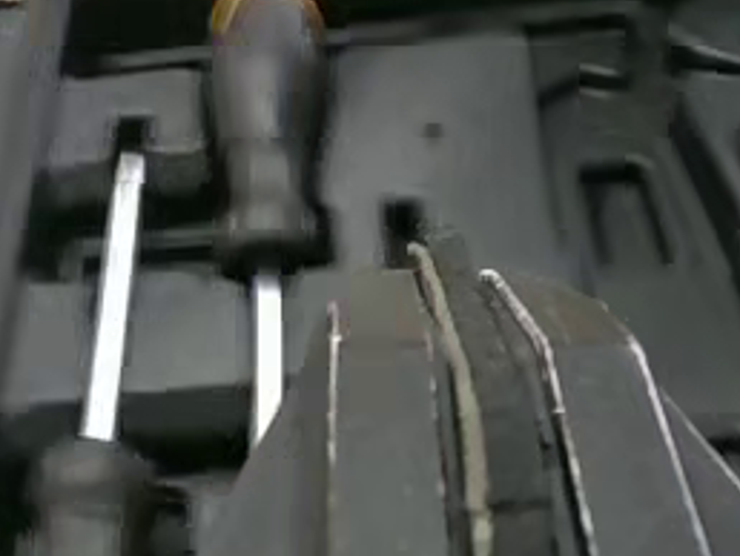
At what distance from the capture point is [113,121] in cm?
23.3

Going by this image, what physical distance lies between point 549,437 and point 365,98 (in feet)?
0.559

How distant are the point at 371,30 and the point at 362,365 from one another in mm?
198

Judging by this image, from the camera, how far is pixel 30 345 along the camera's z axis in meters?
0.194

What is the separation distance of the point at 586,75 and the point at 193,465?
127 millimetres

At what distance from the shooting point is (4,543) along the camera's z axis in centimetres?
17.3

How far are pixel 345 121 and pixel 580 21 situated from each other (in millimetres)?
68

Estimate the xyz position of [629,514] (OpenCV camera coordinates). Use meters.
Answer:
(0.014, 0.013, 0.062)

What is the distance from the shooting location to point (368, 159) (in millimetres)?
218

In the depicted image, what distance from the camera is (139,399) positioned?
18.4 cm

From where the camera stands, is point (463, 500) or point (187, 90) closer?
point (463, 500)

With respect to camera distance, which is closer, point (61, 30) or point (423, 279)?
point (423, 279)

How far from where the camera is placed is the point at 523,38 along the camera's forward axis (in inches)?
9.43

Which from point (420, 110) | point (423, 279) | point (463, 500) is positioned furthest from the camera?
point (420, 110)

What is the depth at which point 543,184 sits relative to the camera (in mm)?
210

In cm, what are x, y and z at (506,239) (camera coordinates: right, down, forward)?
(2.4, -0.7, 20.1)

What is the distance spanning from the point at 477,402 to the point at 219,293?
13.4 cm

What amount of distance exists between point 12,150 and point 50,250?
0.022m

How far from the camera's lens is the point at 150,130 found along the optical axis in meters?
0.232

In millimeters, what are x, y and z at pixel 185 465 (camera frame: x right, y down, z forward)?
(-31, 31, 187)

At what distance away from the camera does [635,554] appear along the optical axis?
0.196ft

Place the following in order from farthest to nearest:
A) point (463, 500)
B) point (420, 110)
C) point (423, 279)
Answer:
point (420, 110)
point (423, 279)
point (463, 500)
